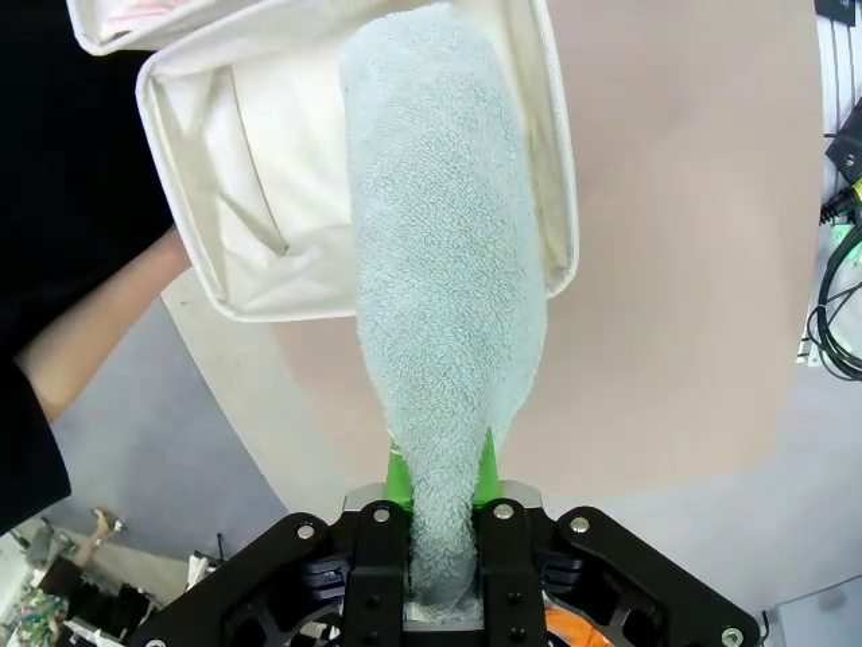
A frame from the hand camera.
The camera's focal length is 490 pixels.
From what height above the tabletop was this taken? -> 409 millimeters
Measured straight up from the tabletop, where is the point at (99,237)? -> 82 millimeters
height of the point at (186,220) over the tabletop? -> 112 millimeters
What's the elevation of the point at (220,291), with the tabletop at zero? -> 109 millimeters
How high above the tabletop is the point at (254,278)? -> 76 millimeters
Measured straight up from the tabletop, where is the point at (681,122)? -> 0 millimeters
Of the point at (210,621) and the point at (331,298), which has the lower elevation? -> the point at (331,298)
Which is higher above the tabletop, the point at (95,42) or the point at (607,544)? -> the point at (607,544)
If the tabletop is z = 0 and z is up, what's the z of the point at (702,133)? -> 0 millimeters
